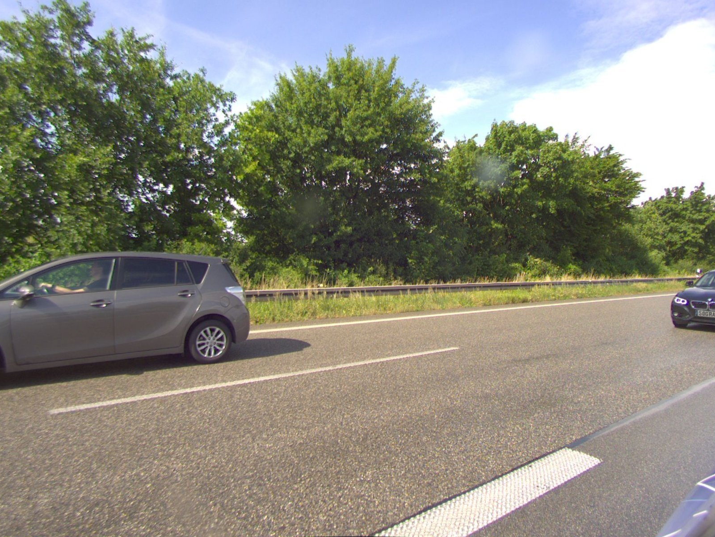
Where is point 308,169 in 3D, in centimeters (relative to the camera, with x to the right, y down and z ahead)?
(-199, -383, 1783)

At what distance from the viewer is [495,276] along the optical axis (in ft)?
73.4

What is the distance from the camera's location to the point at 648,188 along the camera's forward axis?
2801cm

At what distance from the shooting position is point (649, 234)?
40.0 m

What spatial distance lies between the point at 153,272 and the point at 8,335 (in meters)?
1.75

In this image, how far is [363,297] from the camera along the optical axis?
45.5 ft

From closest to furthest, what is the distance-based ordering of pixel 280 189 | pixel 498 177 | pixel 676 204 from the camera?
pixel 280 189 → pixel 498 177 → pixel 676 204

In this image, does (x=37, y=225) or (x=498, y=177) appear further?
(x=498, y=177)

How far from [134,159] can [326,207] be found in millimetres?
7014

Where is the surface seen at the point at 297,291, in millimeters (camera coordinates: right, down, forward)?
(-1715, 626, 12651)

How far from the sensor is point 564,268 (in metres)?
25.3

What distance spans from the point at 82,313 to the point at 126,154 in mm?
10683

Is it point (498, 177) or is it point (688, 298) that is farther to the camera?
point (498, 177)

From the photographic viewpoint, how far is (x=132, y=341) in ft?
19.4

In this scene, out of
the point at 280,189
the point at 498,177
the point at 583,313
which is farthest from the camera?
the point at 498,177

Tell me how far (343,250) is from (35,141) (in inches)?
435

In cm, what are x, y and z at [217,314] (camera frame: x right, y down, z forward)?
(-207, 65, 657)

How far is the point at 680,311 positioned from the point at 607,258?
2241 centimetres

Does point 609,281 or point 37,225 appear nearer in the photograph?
point 37,225

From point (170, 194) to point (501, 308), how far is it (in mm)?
13330

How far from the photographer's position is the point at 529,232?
25.7m

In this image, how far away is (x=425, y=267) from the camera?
19516mm

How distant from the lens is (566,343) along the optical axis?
8249 mm
